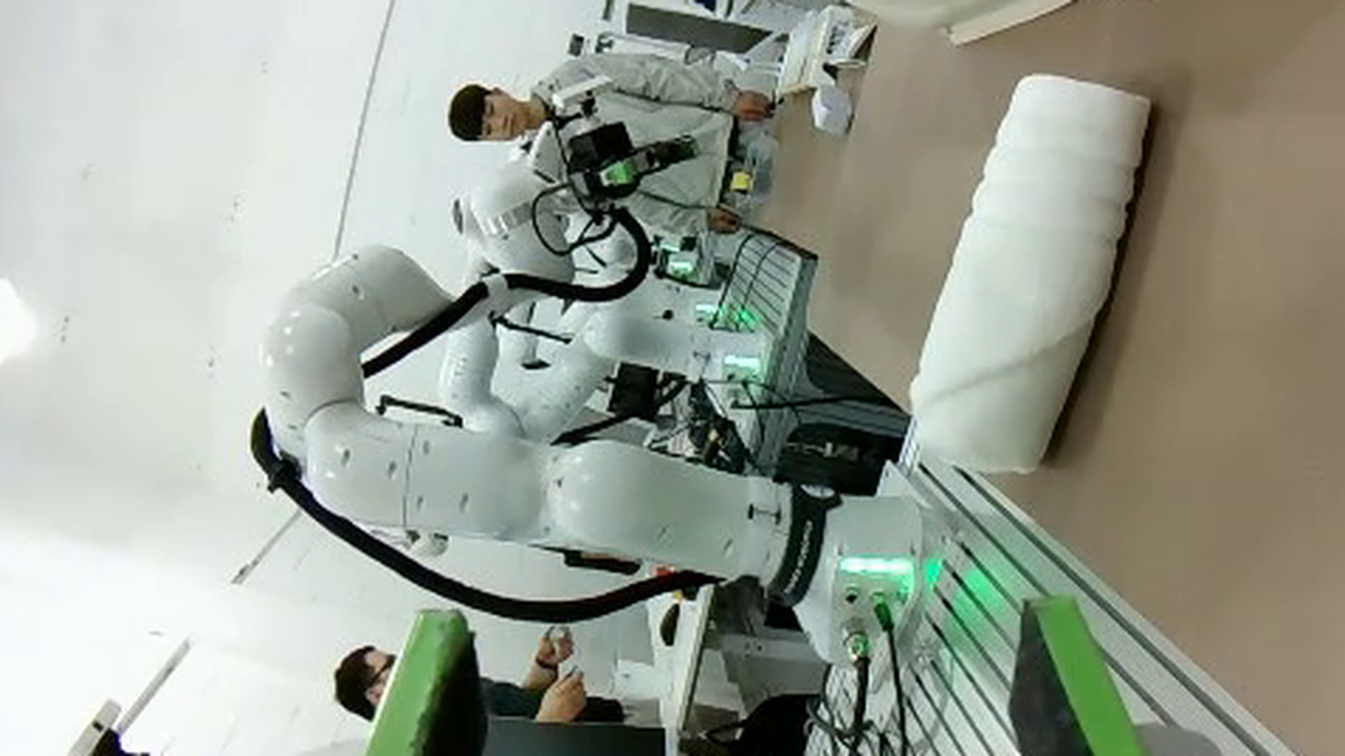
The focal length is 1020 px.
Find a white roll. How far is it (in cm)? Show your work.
Pixel: (1030, 275)
Endpoints: (965, 465), (1094, 86)
Apparent size = √((1094 − 965)² + (465 − 86)²) = 400 px
Real size ≈ 21.1 cm
Distance from the camera = focal length × real size / apparent size = 1020 × 21.1 / 400 = 53.8 cm
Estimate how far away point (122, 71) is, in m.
4.448
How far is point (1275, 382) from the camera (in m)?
0.381
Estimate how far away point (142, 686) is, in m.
3.392
